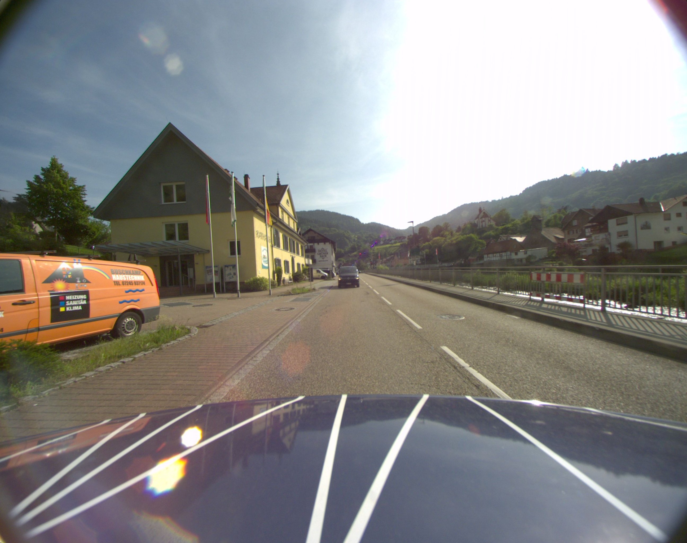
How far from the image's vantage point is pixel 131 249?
56.2 feet

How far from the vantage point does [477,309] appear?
9.09 meters

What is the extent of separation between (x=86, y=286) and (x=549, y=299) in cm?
1244

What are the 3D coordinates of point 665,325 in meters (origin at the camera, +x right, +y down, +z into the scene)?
(6.88, 1.11, 5.18)

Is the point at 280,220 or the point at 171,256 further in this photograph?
the point at 280,220

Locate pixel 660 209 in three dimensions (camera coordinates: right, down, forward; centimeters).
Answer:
(5993, -1227, 4583)

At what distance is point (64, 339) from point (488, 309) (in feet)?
37.7

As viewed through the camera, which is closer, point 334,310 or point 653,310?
point 653,310

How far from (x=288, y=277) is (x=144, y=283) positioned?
78.5ft

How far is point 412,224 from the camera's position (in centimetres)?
2607

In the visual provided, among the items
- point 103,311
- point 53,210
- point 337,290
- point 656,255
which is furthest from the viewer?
point 656,255

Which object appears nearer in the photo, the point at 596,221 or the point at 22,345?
the point at 22,345

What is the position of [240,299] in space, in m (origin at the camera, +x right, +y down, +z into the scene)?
(-6.53, 1.58, 15.13)

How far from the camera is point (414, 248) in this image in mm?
26168

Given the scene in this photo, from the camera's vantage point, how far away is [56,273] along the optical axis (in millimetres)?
4463

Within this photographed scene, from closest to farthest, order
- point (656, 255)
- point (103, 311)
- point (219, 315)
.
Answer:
point (103, 311) → point (219, 315) → point (656, 255)

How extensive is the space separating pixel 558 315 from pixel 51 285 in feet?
37.3

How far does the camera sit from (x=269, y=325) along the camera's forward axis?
7.62 m

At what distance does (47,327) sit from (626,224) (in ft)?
246

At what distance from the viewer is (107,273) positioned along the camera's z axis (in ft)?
17.6

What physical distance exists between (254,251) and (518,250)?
84.5 metres

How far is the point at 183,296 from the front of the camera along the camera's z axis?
17.1 m

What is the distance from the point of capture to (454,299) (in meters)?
12.0
